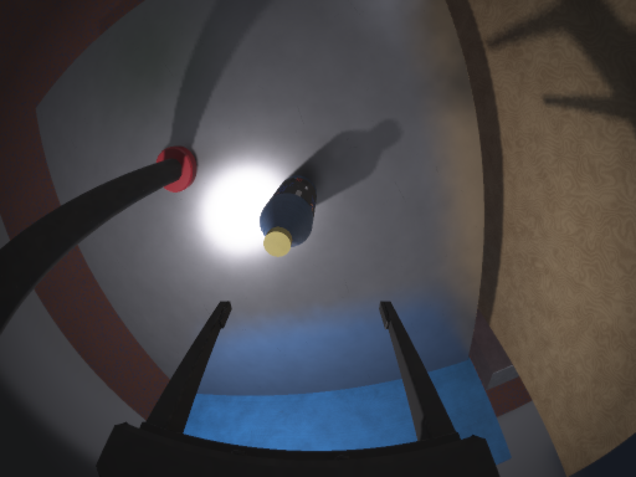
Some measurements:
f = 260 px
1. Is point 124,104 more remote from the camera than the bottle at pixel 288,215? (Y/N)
Y
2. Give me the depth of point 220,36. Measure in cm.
~32.9 centimeters
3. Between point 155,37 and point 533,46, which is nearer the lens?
point 533,46
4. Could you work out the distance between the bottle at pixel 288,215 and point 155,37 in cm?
~46.4 centimeters
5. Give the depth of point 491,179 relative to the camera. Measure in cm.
~59.7 centimeters
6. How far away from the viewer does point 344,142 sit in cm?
~41.1 centimeters
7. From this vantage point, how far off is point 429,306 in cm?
~55.3 centimeters
